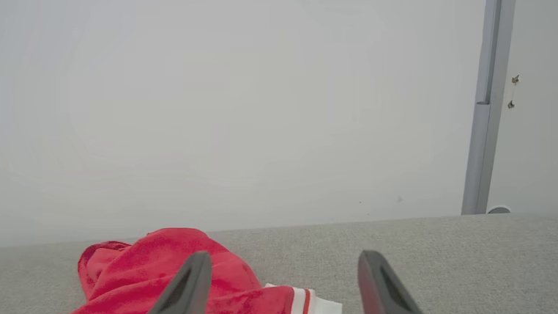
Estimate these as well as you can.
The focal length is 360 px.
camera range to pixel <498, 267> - 0.32 m
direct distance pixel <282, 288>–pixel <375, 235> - 0.19 m
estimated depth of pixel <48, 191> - 0.58 m
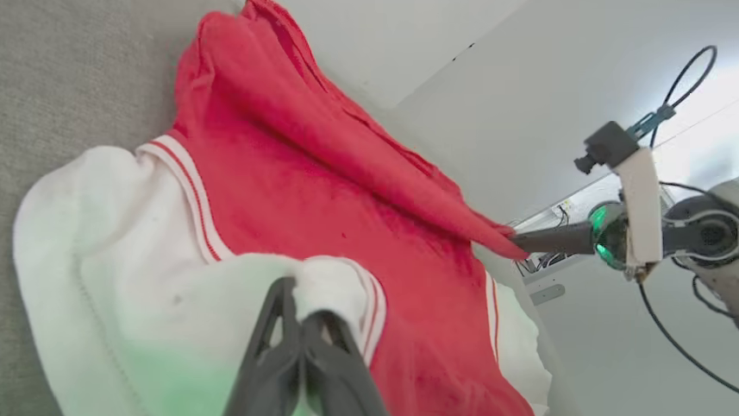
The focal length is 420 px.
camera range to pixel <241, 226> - 0.19 m
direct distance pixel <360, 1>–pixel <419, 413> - 0.53 m
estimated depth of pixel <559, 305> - 1.45 m
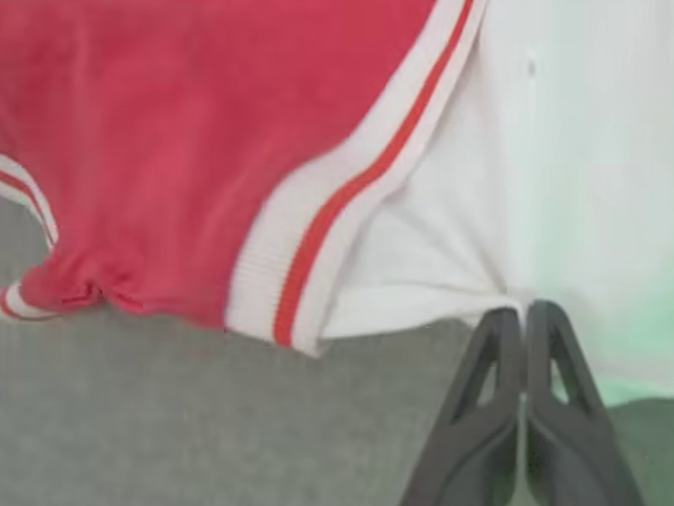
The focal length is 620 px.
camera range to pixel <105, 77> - 0.20 m
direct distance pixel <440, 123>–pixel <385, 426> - 0.07 m
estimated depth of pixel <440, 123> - 0.14 m
